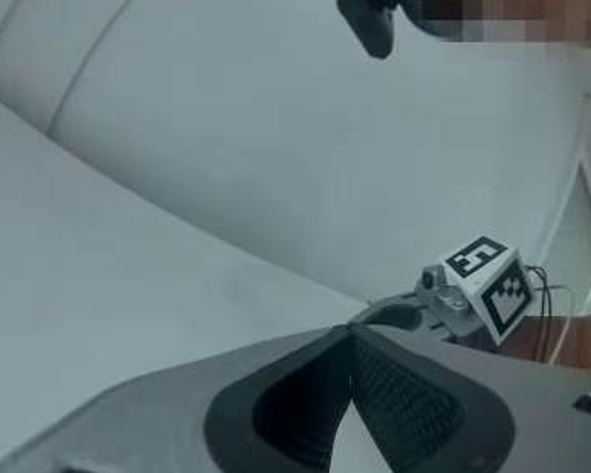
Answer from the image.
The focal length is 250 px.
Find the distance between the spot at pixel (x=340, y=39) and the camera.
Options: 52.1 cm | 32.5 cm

52.1 cm

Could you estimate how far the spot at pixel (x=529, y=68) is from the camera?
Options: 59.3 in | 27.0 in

27.0 in

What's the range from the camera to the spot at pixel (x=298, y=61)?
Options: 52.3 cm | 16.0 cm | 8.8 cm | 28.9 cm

52.3 cm

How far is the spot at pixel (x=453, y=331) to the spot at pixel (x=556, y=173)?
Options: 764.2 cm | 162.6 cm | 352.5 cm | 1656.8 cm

162.6 cm

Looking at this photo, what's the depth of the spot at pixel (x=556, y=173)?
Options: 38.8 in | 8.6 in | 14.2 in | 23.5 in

38.8 in

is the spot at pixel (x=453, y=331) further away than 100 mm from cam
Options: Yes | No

Yes

